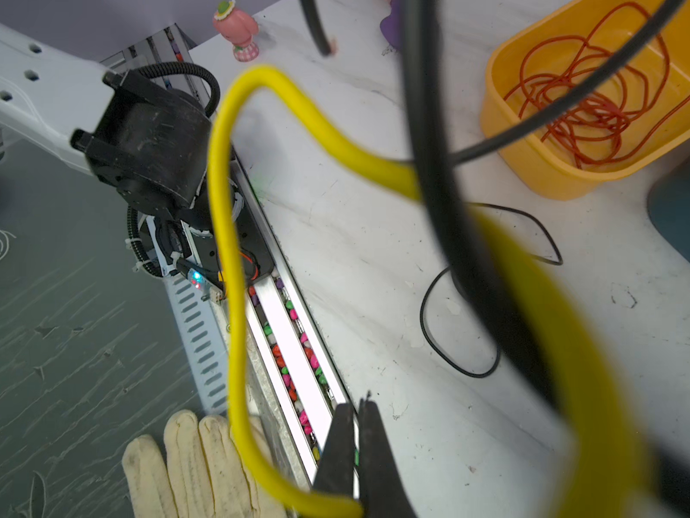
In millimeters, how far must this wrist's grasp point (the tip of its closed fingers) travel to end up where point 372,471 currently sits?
30

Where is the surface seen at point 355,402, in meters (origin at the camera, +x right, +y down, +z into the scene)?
(0.010, 0.125, 0.274)

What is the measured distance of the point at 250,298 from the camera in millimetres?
316

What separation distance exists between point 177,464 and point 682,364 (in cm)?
45.4

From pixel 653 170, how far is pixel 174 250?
1.716ft

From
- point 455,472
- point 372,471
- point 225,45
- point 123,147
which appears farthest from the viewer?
point 225,45

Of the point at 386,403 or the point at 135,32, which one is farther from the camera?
the point at 135,32

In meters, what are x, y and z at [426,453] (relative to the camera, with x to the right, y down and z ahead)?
(0.072, 0.158, 0.256)

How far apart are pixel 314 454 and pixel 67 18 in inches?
23.26

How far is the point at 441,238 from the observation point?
0.06m

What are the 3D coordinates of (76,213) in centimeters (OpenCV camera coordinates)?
(-33.7, -5.5, 37.4)

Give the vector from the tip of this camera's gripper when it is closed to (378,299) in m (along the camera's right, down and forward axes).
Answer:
(0.033, -0.010, 0.198)

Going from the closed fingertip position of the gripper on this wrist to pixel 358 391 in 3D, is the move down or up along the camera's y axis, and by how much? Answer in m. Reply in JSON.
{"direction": "down", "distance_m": 0.068}

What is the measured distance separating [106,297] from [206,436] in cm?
19.3

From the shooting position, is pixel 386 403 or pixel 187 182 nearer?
pixel 187 182

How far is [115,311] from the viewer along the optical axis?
33.2 centimetres

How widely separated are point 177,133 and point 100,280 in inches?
9.06

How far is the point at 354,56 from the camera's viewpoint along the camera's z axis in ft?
1.24

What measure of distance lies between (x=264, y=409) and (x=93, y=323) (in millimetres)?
217

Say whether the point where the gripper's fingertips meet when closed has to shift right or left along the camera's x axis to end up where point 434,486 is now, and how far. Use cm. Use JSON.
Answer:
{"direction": "right", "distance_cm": 7.4}

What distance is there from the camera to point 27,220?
0.38 metres

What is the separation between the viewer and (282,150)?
0.36 m

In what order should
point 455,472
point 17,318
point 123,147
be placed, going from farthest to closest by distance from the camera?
point 17,318 → point 455,472 → point 123,147

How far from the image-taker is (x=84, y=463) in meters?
0.29

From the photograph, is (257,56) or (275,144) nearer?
(275,144)

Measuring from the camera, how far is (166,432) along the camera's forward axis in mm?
281

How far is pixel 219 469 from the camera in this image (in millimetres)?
265
